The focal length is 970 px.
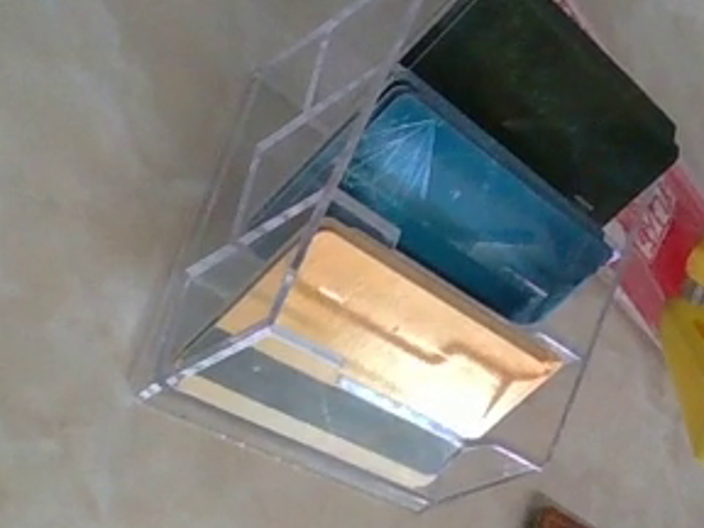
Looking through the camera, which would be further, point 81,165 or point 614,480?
point 614,480

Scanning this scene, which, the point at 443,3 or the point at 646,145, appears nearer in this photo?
the point at 443,3

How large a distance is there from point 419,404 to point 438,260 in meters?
0.039

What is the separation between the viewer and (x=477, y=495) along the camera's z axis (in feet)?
1.021

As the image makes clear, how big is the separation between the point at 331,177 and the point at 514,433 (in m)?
0.145

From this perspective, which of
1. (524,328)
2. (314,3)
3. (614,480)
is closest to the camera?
(524,328)

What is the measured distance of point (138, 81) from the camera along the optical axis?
0.244 m

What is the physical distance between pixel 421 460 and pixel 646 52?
0.217 meters

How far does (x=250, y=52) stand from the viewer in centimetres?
26.7

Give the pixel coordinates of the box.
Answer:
(233, 221)

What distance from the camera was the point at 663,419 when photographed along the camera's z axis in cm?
38.3

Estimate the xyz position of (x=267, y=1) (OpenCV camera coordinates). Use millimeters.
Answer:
(-23, -73, 272)

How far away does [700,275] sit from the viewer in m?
0.245

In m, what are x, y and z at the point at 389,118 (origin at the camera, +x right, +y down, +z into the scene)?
(0.009, -0.034, 0.223)

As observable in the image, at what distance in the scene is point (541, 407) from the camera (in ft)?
1.093

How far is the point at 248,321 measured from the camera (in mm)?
222

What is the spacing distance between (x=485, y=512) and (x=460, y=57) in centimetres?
15.3

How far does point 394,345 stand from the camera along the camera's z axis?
24.2 cm
